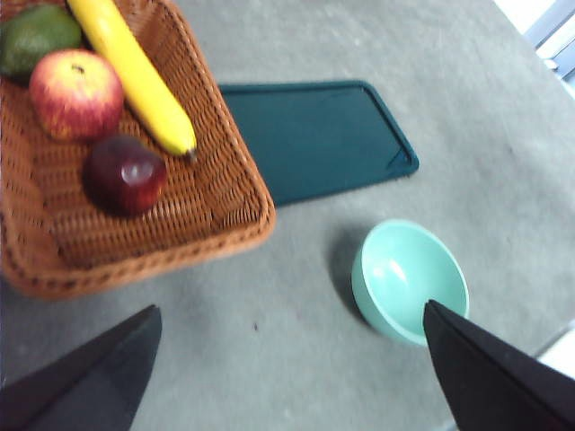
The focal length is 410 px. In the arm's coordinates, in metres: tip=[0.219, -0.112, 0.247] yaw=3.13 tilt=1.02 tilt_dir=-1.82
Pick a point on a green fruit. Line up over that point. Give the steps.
Green fruit: at (34, 37)
Going straight down, the gripper lands at: (183, 430)
Gap right in the image ≈ -0.175 m
Gap up in the image ≈ 0.265 m
Image right, in the arm's axes = (cos(yaw), sin(yaw)) = (cos(3.13), sin(3.13)) = (-1.000, 0.012)
Image up, in the arm's axes = (-sin(yaw), cos(yaw)) = (-0.012, -1.000)
Move = gap right × image right + gap up × image up = -0.175 × (-1.000, 0.012) + 0.265 × (-0.012, -1.000) = (0.172, -0.267) m
Target = tip + move = (0.219, -0.112) + (0.172, -0.267) = (0.391, -0.379) m
Length of the move = √(0.172² + (-0.267)²) = 0.318 m
Lined up before the move (within 0.02 m)? 0.318 ≥ 0.02, so no
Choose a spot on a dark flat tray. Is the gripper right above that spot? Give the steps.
Dark flat tray: at (314, 138)
Going straight down, the gripper lands at: (183, 430)
Gap right in the image ≈ 0.106 m
Gap up in the image ≈ 0.323 m
Image right, in the arm's axes = (cos(yaw), sin(yaw)) = (cos(3.13), sin(3.13)) = (-1.000, 0.012)
Image up, in the arm's axes = (-sin(yaw), cos(yaw)) = (-0.012, -1.000)
Move = gap right × image right + gap up × image up = 0.106 × (-1.000, 0.012) + 0.323 × (-0.012, -1.000) = (-0.110, -0.322) m
Target = tip + move = (0.219, -0.112) + (-0.110, -0.322) = (0.109, -0.434) m
Length of the move = √((-0.110)² + (-0.322)²) = 0.340 m
Lined up (within 0.02 m)? 0.340 ≥ 0.02, so no
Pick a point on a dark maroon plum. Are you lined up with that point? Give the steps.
Dark maroon plum: at (123, 174)
Going straight down, the gripper lands at: (183, 430)
Gap right in the image ≈ -0.080 m
Gap up in the image ≈ 0.153 m
Image right, in the arm's axes = (cos(yaw), sin(yaw)) = (cos(3.13), sin(3.13)) = (-1.000, 0.012)
Image up, in the arm's axes = (-sin(yaw), cos(yaw)) = (-0.012, -1.000)
Move = gap right × image right + gap up × image up = -0.080 × (-1.000, 0.012) + 0.153 × (-0.012, -1.000) = (0.078, -0.154) m
Target = tip + move = (0.219, -0.112) + (0.078, -0.154) = (0.297, -0.266) m
Length of the move = √(0.078² + (-0.154)²) = 0.173 m
Lined up (within 0.02 m)? 0.173 ≥ 0.02, so no
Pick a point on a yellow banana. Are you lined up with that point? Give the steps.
Yellow banana: at (135, 73)
Going straight down, the gripper lands at: (183, 430)
Gap right in the image ≈ -0.096 m
Gap up in the image ≈ 0.270 m
Image right, in the arm's axes = (cos(yaw), sin(yaw)) = (cos(3.13), sin(3.13)) = (-1.000, 0.012)
Image up, in the arm's axes = (-sin(yaw), cos(yaw)) = (-0.012, -1.000)
Move = gap right × image right + gap up × image up = -0.096 × (-1.000, 0.012) + 0.270 × (-0.012, -1.000) = (0.093, -0.271) m
Target = tip + move = (0.219, -0.112) + (0.093, -0.271) = (0.312, -0.383) m
Length of the move = √(0.093² + (-0.271)²) = 0.287 m
Lined up (within 0.02 m)? 0.287 ≥ 0.02, so no
